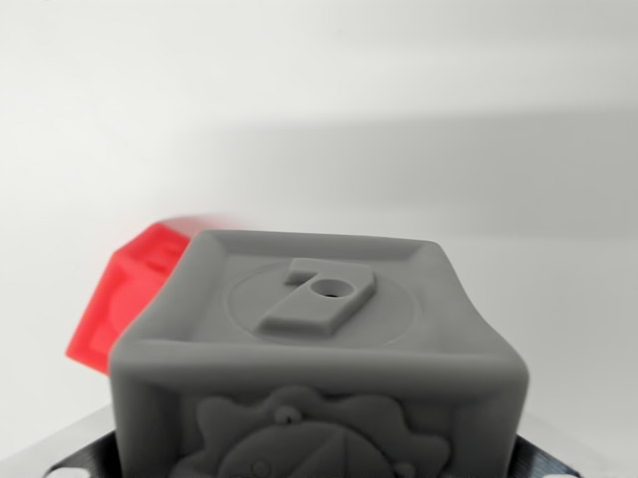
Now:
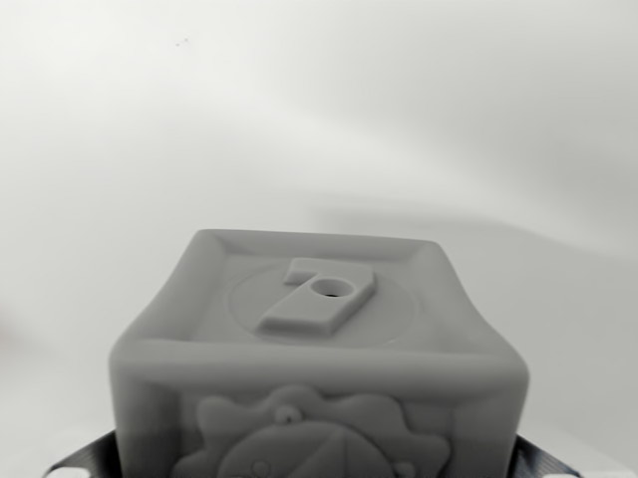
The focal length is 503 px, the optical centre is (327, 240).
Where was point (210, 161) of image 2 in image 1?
[376, 99]
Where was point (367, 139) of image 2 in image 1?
[466, 42]
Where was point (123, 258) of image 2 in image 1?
[344, 182]
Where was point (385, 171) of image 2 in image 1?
[484, 57]
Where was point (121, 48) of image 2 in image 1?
[305, 54]
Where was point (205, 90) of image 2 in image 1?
[360, 57]
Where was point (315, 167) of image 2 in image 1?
[440, 74]
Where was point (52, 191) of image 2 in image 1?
[292, 158]
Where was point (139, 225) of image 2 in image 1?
[347, 158]
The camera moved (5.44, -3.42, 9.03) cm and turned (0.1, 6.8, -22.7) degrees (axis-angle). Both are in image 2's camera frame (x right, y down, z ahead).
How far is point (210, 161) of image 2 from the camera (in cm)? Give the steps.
Match in image 1: (376, 99)
Lens distortion: small
With the camera's turn undone = (376, 99) rotated by (-0.1, -6.8, 22.7) degrees = (368, 119)
Parallax in x = 368 - 210 = 158 px
Pixels from centre = 368 - 327 = 41 px
Depth = (focal length * move right - pixels from centre * move ahead) / parallax = (503 * 5.44 - 41 * 9.03) / 158 = (2736.32 - 370.23) / 158 = 2366.09 / 158 = 15.0 cm
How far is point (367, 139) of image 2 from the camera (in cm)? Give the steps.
Match in image 1: (466, 42)
Lens distortion: small
With the camera's turn undone = (466, 42) rotated by (-0.1, -6.8, 22.7) degrees = (467, 105)
Parallax in x = 467 - 367 = 100 px
Pixels from centre = 467 - 327 = 140 px
Depth = (focal length * move right - pixels from centre * move ahead) / parallax = (503 * 5.44 - 140 * 9.03) / 100 = (2736.32 - 1264.2) / 100 = 1472.12 / 100 = 14.7 cm
